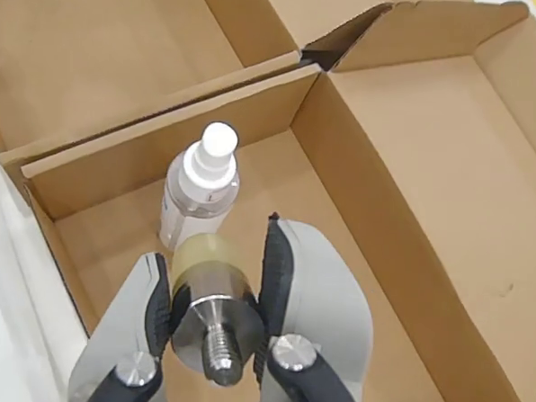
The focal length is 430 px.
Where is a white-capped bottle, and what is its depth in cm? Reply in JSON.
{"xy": [203, 183], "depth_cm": 20.7}
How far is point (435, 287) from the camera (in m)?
0.286
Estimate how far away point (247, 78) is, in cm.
28.4
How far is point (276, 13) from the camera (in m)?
0.302
